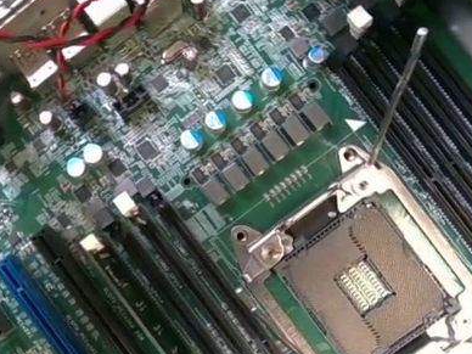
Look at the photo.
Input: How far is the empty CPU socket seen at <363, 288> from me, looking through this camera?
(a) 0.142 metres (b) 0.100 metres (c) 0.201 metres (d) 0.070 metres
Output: (c) 0.201 metres
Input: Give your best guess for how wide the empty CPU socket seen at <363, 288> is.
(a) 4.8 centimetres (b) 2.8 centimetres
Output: (a) 4.8 centimetres
